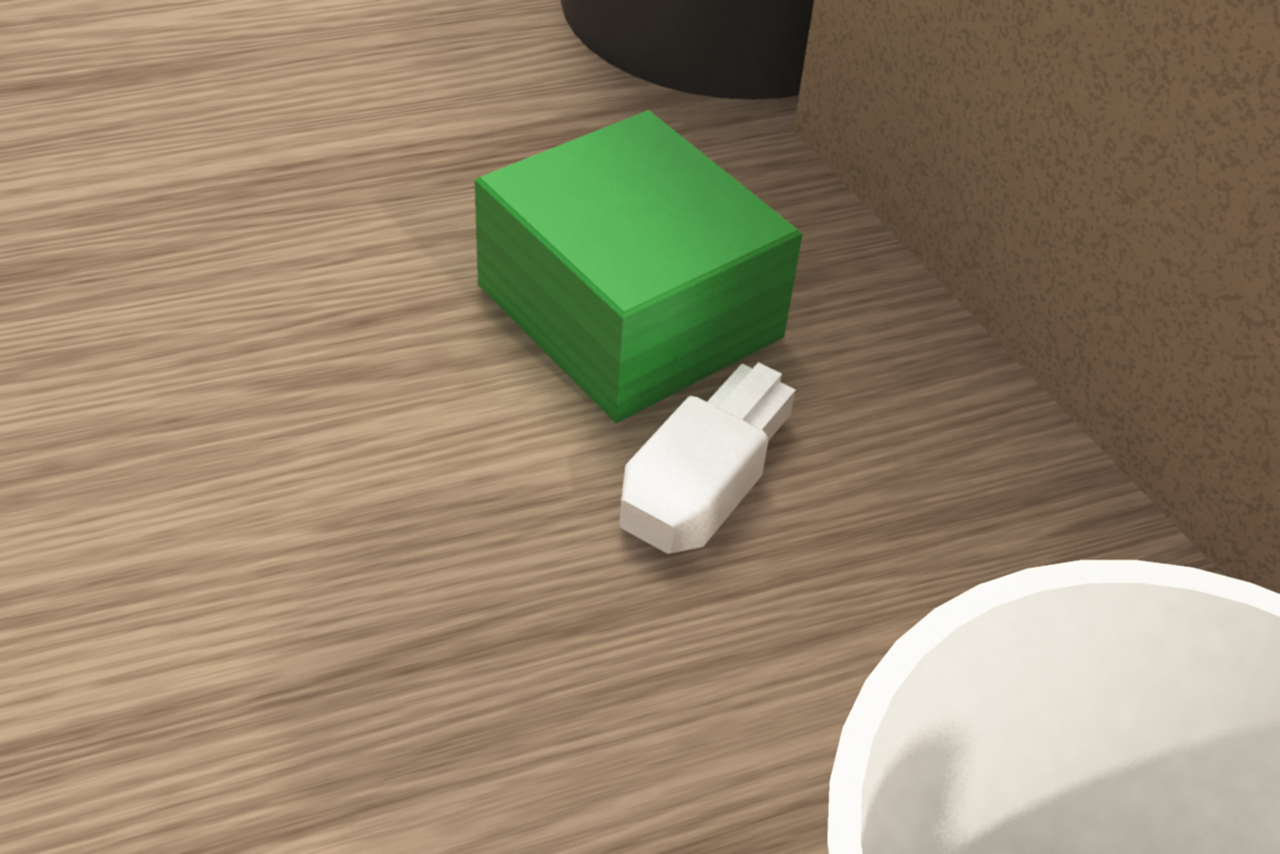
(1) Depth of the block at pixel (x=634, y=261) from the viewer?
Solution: Approx. 265 mm.
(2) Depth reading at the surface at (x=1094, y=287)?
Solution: Approx. 266 mm.
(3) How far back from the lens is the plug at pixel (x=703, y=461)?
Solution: Approx. 254 mm.
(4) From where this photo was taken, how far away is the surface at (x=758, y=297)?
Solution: Approx. 278 mm.
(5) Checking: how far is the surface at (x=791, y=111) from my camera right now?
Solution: Approx. 350 mm.
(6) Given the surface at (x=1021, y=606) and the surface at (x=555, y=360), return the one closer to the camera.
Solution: The surface at (x=1021, y=606).
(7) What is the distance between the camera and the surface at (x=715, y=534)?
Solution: Approx. 259 mm.
